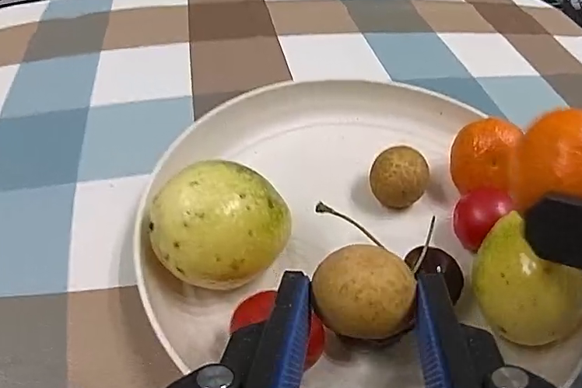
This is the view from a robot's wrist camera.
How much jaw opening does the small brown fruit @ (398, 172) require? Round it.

3 cm.

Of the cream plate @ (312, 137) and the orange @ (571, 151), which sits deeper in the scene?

The cream plate.

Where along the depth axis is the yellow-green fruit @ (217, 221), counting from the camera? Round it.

16 cm.

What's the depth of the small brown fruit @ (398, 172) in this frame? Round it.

22 cm.

